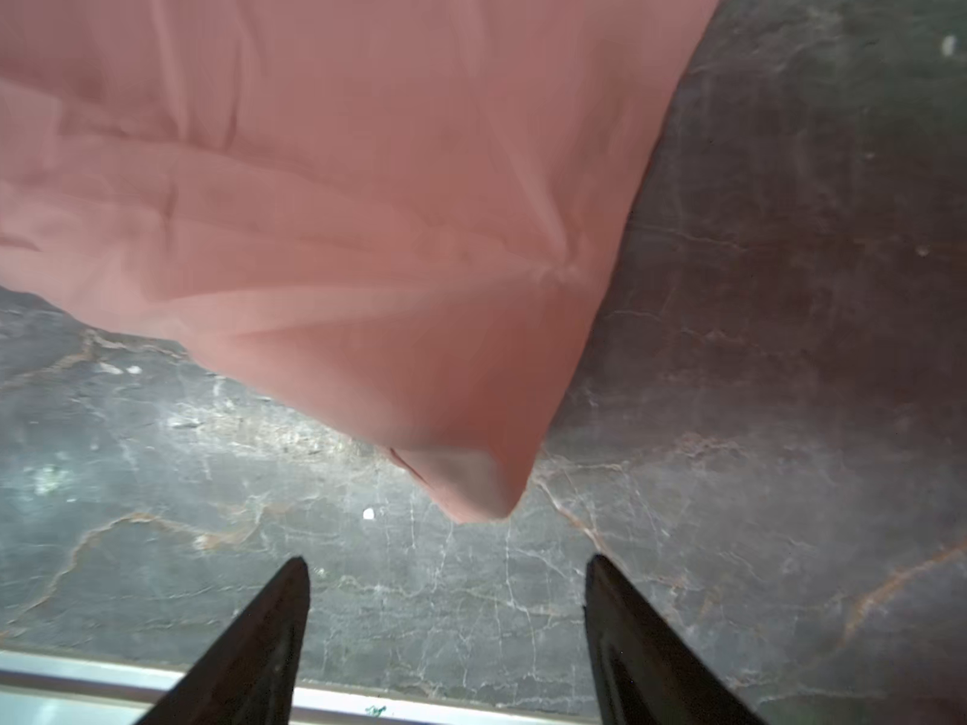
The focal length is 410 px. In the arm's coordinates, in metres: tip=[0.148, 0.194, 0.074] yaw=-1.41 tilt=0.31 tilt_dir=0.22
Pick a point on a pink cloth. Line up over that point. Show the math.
Pink cloth: pixel (330, 190)
Going straight down, the gripper lands at: (440, 471)
Gap right in the image: about -0.038 m
Gap up in the image: about 0.094 m
Image right, in the arm's axes = (cos(yaw), sin(yaw)) = (cos(-1.41), sin(-1.41)) = (0.160, -0.987)
Image up, in the arm's axes = (-sin(yaw), cos(yaw)) = (0.987, 0.160)
Move = gap right * image right + gap up * image up = -0.038 * (0.160, -0.987) + 0.094 * (0.987, 0.160) = (0.087, 0.053) m
Goal = tip + move = (0.148, 0.194) + (0.087, 0.053) = (0.235, 0.247) m
Length of the move = sqrt(0.087^2 + 0.053^2) = 0.102 m
Already lined up (within 0.02 m)? 0.102 >= 0.02, so no
